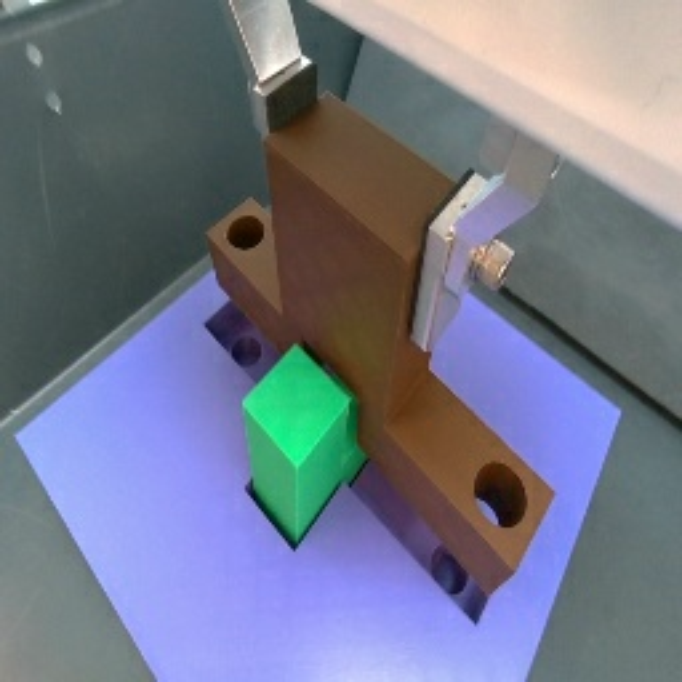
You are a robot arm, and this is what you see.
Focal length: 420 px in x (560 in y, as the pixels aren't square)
How far back from the lens is the spot at pixel (289, 278)? (Unit: centimetres) 16.3cm
How far is the spot at pixel (145, 571) from me, looking through this camera? (Unit: centimetres) 17.5cm
Find the distance between the spot at pixel (145, 571) and the spot at pixel (379, 30). (Unit: centimetres) 17.6cm
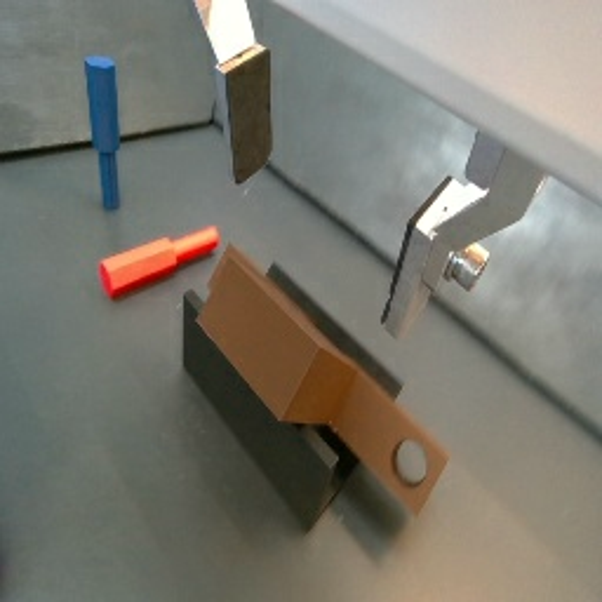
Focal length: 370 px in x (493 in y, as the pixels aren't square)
How far back from the lens is the spot at pixel (598, 297)? (Unit: centimetres) 31.9cm
How far is the spot at pixel (158, 191) from me, looking through this camera? (Unit: centimetres) 39.3cm
Find the distance between the spot at pixel (106, 579) and the spot at pixel (269, 396). (Unit: centimetres) 10.2cm
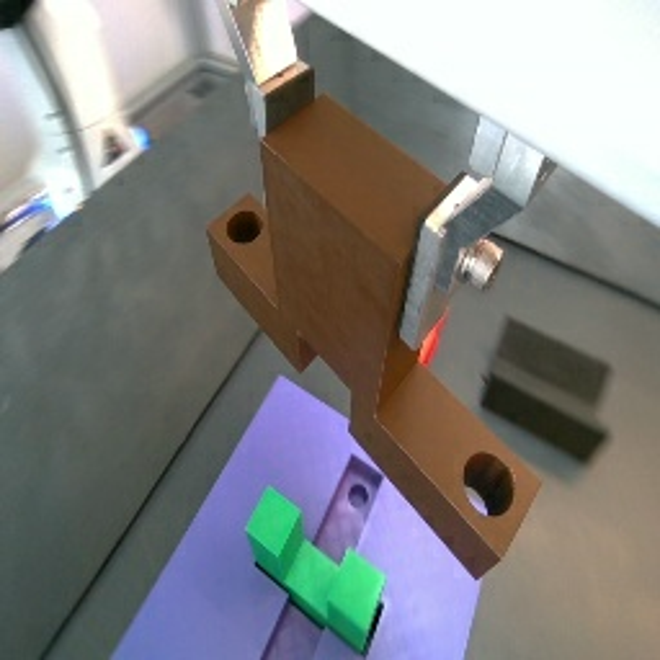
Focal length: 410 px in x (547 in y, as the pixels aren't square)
How far back from the lens is the spot at pixel (635, 220)? (Unit: centimetres) 53.9cm
How far is the spot at pixel (640, 398) from me, looking through this camera? (Unit: centimetres) 46.9cm
Find the distance between the spot at pixel (571, 601) and the spot at pixel (328, 553). (Unit: centimetres) 22.4cm
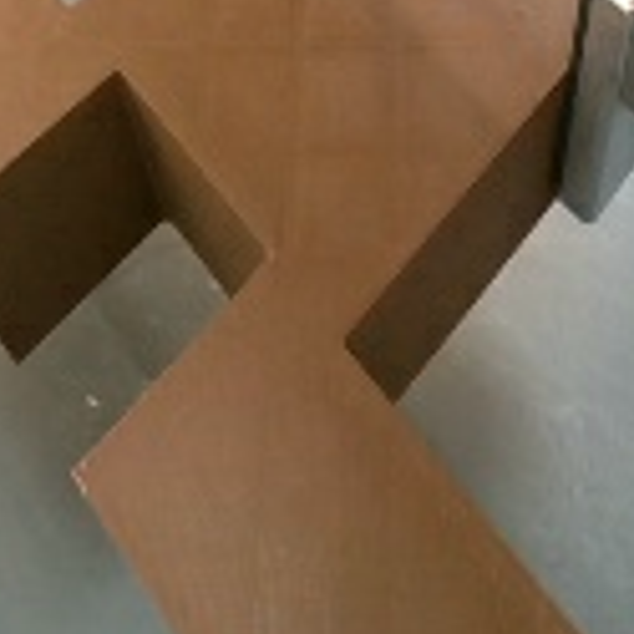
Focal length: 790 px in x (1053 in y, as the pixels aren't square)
How far back from the lens is the spot at pixel (266, 362)? (Unit: centimetres) 10.6cm
How far is the spot at pixel (519, 367) from me, looking through this camera? (Unit: centimetres) 18.4cm
Find the distance between the spot at pixel (134, 606) and the spot at pixel (266, 362). (Unit: centimetres) 7.7cm
